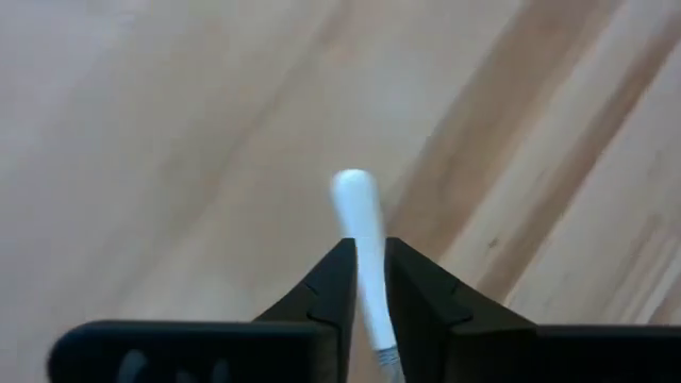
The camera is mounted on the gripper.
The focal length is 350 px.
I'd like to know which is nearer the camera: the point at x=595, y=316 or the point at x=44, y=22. The point at x=44, y=22
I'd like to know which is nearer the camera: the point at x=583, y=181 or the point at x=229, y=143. The point at x=229, y=143
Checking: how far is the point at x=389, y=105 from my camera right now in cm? Approximately 16.5 cm
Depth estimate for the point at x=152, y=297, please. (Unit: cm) Approximately 14.9 cm
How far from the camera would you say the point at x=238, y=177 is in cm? Approximately 15.4 cm
